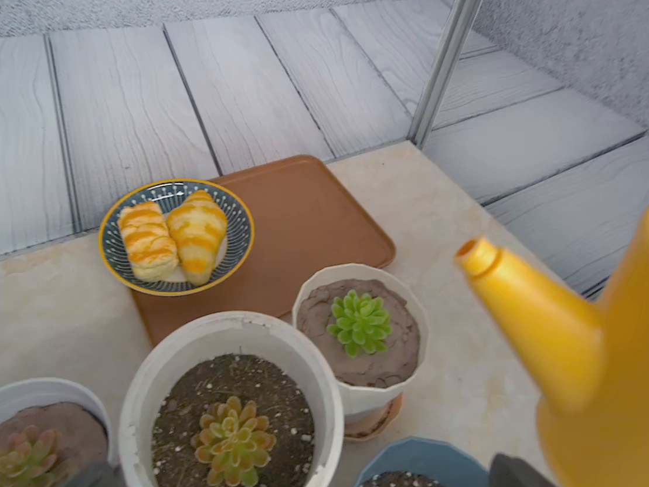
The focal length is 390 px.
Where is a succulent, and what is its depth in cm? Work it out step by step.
Position in the image: (233, 443)
Edges: (198, 461), (268, 429)
Size in pixels = √((268 - 198)² + (461 - 429)²) = 77 px
Physical size ≈ 5.7 cm
Depth = focal length × physical size / size in pixels = 390 × 5.7 / 77 = 28.9 cm
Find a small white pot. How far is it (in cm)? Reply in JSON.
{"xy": [370, 396], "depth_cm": 35.0}
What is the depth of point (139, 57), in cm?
49.0
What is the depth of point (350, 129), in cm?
74.3
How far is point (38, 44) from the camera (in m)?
0.43
